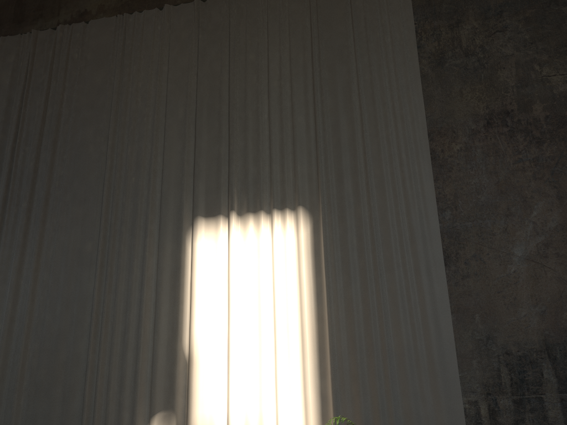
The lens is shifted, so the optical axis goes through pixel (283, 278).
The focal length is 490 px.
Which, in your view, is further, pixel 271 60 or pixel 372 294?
pixel 271 60

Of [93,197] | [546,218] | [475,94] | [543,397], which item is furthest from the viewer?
[93,197]

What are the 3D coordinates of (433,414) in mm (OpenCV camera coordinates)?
(1876, 1697, 6072)

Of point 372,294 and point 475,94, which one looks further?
point 475,94

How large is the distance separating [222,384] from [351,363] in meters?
1.79

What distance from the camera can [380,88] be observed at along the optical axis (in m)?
7.48

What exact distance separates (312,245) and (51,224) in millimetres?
4326

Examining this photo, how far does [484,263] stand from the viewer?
6.61m

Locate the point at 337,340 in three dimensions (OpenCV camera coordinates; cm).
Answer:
(73, 83, 655)

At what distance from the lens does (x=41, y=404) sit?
23.3 feet

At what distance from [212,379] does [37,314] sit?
307 centimetres

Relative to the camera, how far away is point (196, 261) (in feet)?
23.7

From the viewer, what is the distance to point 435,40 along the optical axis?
7729 mm

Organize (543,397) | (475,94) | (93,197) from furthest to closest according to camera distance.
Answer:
(93,197) → (475,94) → (543,397)

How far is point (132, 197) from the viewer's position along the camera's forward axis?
7.83m

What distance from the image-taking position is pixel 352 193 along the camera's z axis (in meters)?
7.11

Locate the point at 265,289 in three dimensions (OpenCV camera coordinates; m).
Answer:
(-0.26, 0.15, 6.93)

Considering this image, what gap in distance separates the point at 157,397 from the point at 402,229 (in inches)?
163

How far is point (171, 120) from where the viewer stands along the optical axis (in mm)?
8059

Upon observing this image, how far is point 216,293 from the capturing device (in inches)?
277

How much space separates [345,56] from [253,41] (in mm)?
1619

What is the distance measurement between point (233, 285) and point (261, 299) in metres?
0.45

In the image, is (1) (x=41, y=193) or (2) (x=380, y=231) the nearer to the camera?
(2) (x=380, y=231)
